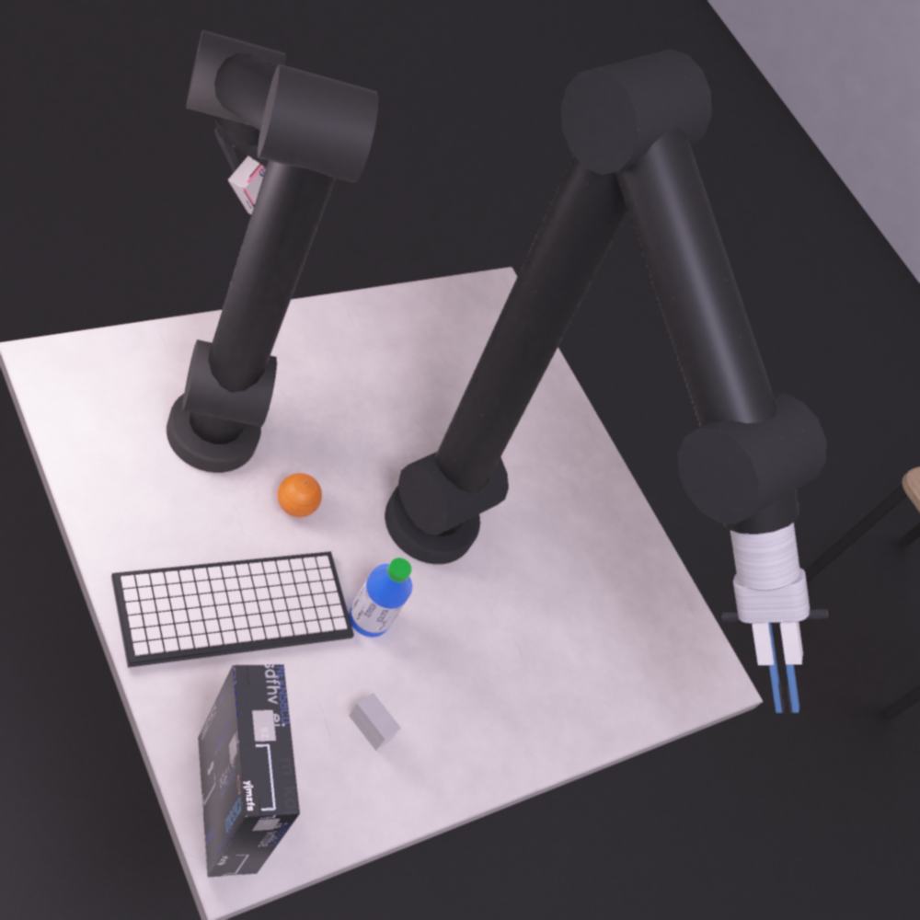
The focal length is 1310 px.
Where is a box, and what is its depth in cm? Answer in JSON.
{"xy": [247, 770], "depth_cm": 139.8}
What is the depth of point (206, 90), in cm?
165.7
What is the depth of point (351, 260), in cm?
335.7
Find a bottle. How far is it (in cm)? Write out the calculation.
Pixel: (381, 598)
Edges: (363, 584), (401, 608)
Span in the image = √((401 − 363)² + (608 − 584)²) = 45 px
True span ≈ 5.9 cm
Distance from the camera = focal length × true span / span in the image = 1310 × 5.9 / 45 = 171.8 cm
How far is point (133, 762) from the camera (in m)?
2.456
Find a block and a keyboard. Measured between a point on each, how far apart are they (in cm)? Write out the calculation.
Block: pixel (374, 721), depth ≈ 167.2 cm
Keyboard: pixel (229, 607), depth ≈ 172.1 cm
Offset across the image ≈ 23.9 cm
Depth offset = 172.1 − 167.2 = 4.9 cm
Total distance = √(offset across the image² + depth offset²) = √(23.9² + 4.9²) = 24.4 cm
